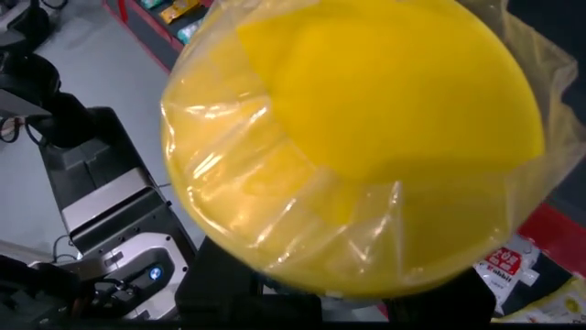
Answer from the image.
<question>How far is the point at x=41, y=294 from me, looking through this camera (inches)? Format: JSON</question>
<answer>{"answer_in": 13.9}</answer>
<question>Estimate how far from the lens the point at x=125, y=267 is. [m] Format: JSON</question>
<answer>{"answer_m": 0.454}</answer>
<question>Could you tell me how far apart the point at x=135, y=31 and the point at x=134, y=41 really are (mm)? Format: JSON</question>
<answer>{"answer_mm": 80}</answer>
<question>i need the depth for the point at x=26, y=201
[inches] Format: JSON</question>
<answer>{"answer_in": 70.4}</answer>
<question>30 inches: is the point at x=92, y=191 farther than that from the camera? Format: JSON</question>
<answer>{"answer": false}</answer>
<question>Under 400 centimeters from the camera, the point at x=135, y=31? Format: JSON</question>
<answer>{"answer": true}</answer>
